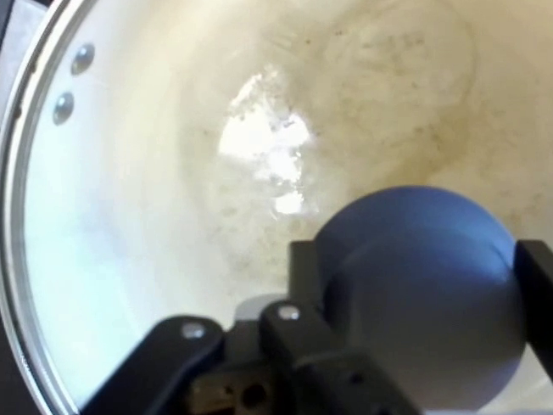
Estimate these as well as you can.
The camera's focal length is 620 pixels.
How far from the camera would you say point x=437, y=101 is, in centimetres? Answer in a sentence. Looking through the camera, point x=437, y=101 is about 25.4 centimeters away.
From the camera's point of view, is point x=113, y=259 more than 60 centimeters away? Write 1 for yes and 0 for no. 0
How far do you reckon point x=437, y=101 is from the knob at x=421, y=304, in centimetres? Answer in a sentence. As the crow flies, point x=437, y=101 to the knob at x=421, y=304 is 12.8 centimeters.
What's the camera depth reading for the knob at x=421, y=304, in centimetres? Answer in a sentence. Seen from the camera, the knob at x=421, y=304 lies at a depth of 15.0 centimeters.
